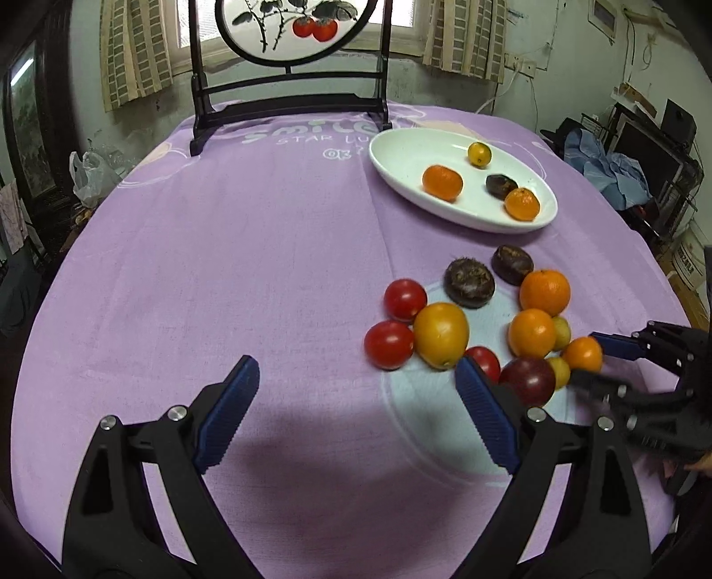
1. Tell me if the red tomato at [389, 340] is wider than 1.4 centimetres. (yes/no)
Yes.
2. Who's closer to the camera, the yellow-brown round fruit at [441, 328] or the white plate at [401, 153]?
The yellow-brown round fruit.
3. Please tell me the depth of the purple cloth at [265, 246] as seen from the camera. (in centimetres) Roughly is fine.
~23 centimetres.
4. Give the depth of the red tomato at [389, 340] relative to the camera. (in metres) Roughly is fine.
~0.15 metres.
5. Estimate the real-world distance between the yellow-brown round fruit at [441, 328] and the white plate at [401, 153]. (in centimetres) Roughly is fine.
~28 centimetres.
